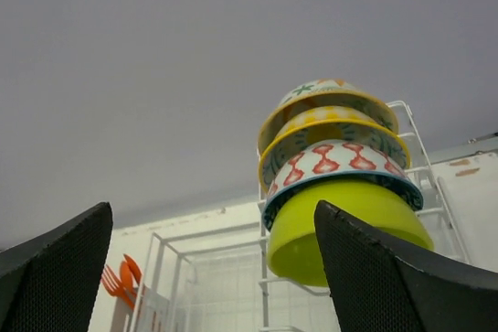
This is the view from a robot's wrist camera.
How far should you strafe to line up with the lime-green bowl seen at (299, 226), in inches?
2.1 in right

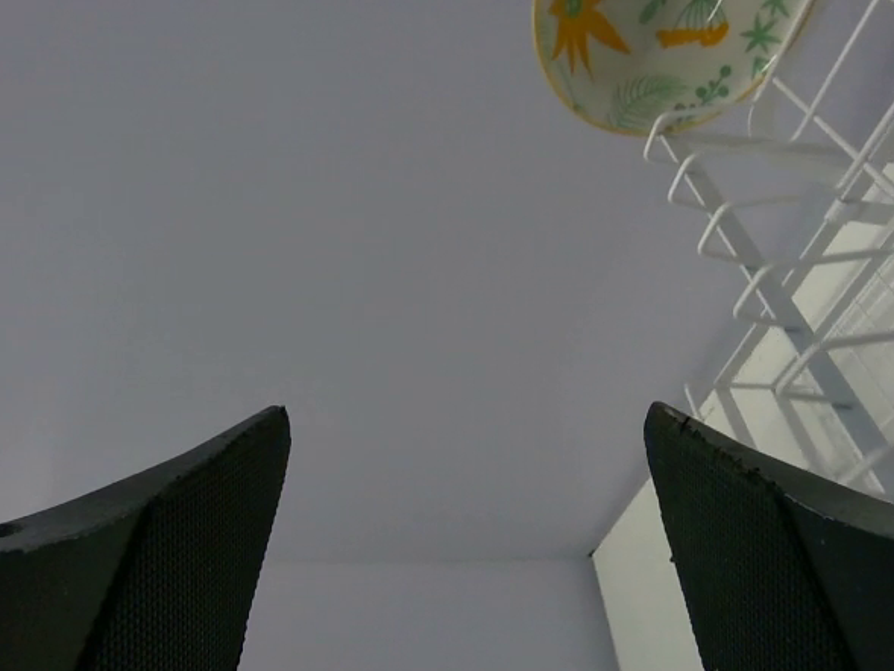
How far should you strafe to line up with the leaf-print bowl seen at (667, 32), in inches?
3.9 in right

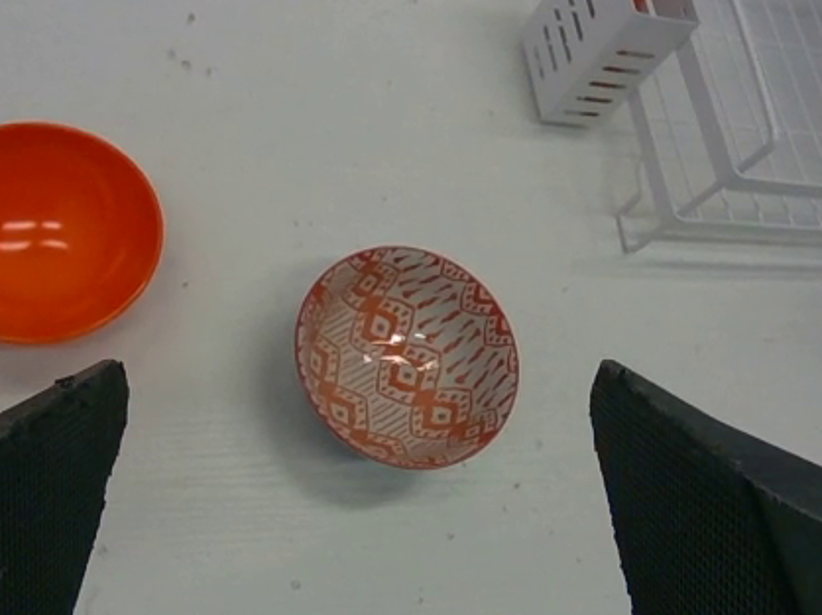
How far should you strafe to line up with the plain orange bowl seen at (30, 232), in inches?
6.6 in left

